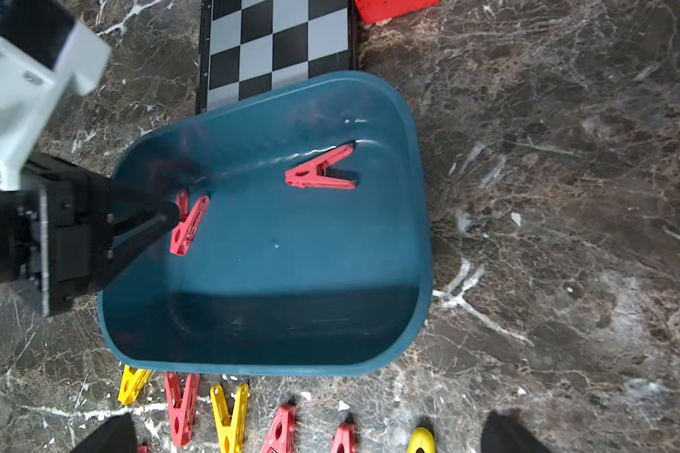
distance left right from fingers to the end yellow clothespin at (x=133, y=388)?
Options: left 16 cm | right 16 cm
left 16 cm
Does pointing the jaws straight at the checkered board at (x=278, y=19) require an upward or a downward shift in the gripper camera image?
Options: down | up
up
What is the remaining forward travel for the fingers to reach the checkered board?
Options: 8 cm | 15 cm | 27 cm
27 cm
gripper has to go right for the checkered board?
Options: No | Yes
No
How much more forward travel do the fingers need to be level with the end yellow clothespin at (x=133, y=388)?
Options: 3 cm | 16 cm | 5 cm | 9 cm
16 cm
